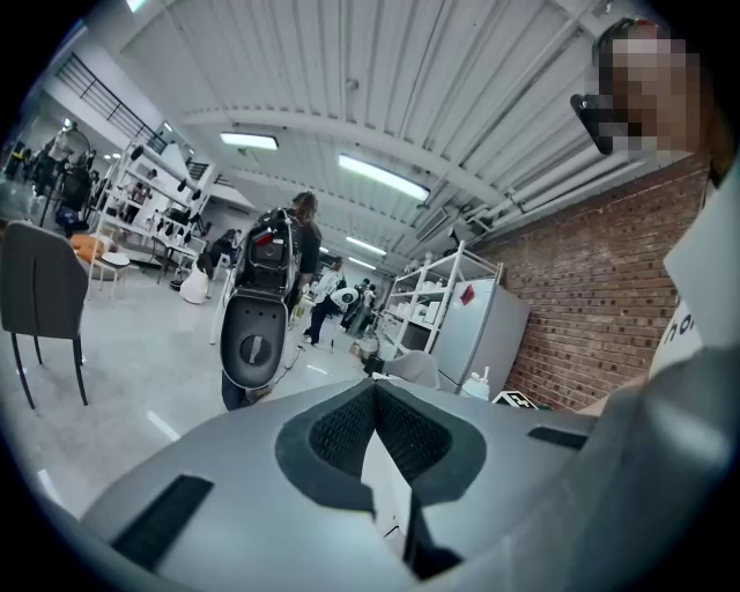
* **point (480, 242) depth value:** 2.56 m
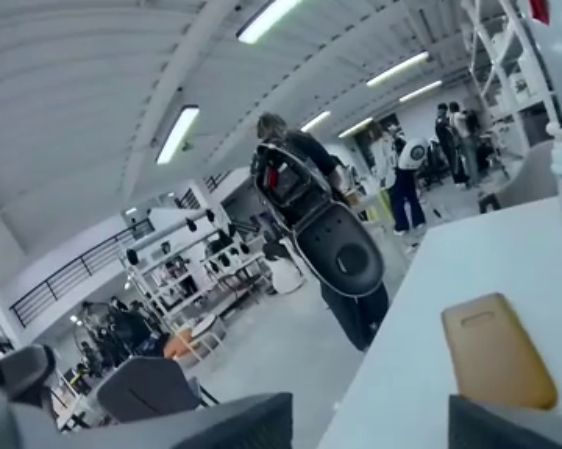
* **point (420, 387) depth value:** 0.17 m
